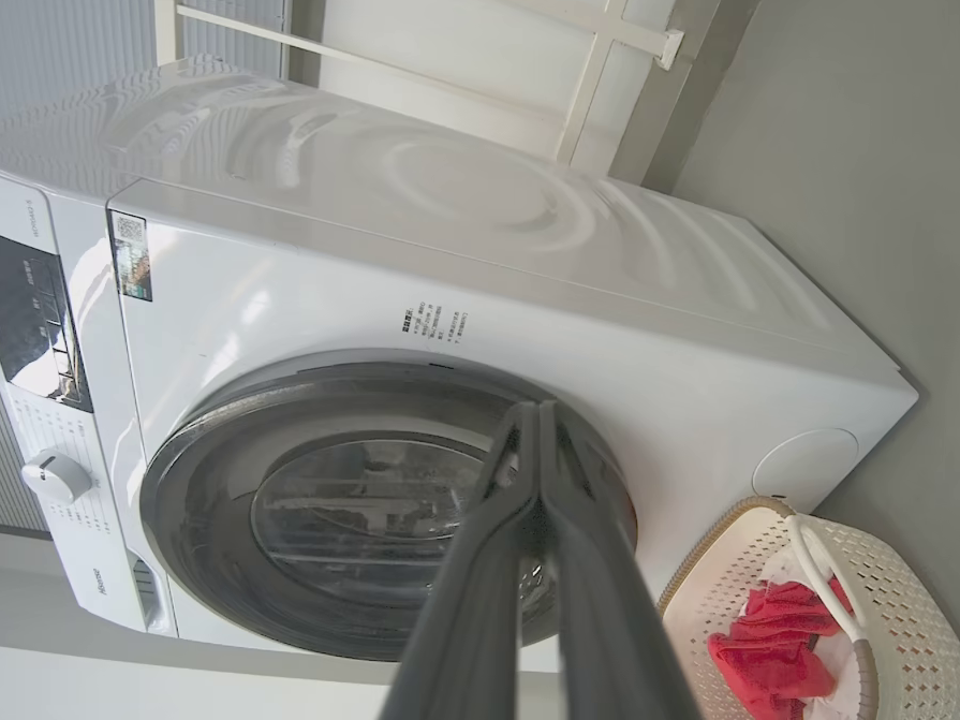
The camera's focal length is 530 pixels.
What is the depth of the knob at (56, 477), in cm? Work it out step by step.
Real span ~ 5.0 cm
Edges: (35, 456), (77, 498)
Span in the image = sqrt((77 - 35)**2 + (498 - 456)**2) = 59 px
Depth = focal length * real span / span in the image = 530 * 5.0 / 59 = 44.9 cm
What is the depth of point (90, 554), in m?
0.533
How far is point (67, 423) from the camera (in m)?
0.441
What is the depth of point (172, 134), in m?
0.466
